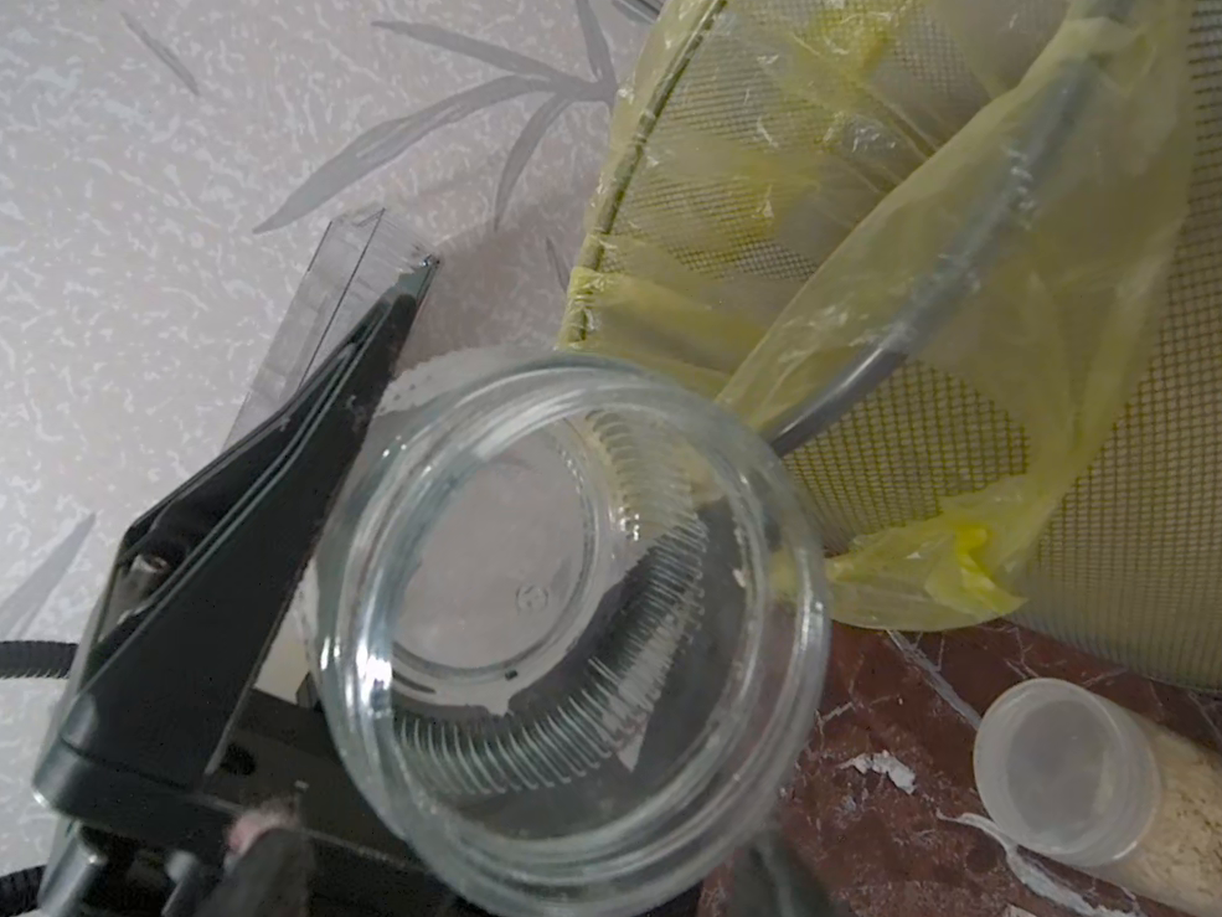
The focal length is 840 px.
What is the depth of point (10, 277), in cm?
61.0
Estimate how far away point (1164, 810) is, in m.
0.27
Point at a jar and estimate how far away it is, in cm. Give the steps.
Position in the image: (1110, 797)
Endpoints: (1124, 887), (1192, 742)
Size in pixels = √((1192 − 1124)² + (887 − 742)²) = 160 px
Real size ≈ 5.2 cm
Distance = focal length × real size / size in pixels = 840 × 5.2 / 160 = 27.3 cm
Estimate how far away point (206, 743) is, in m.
0.12
